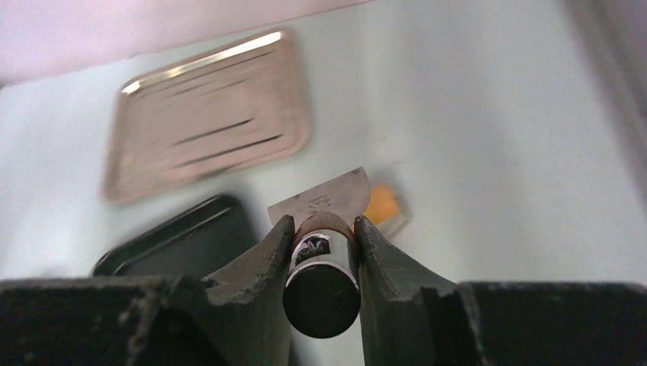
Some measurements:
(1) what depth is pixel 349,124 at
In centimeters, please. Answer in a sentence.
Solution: Pixel 349,124 lies at roughly 45.5 cm from the camera.
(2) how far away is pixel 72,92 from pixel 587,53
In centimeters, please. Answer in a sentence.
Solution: The straight-line distance between pixel 587,53 and pixel 72,92 is 88.0 cm.
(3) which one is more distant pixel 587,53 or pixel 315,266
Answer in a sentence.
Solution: When pixel 587,53 and pixel 315,266 are compared by camera distance, the farther is pixel 587,53.
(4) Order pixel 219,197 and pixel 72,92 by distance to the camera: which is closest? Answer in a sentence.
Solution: Of the two, pixel 219,197 and pixel 72,92, the one nearest the camera is pixel 219,197.
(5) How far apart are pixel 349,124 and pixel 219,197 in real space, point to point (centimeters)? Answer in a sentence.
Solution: Pixel 349,124 and pixel 219,197 are 20.3 cm apart.
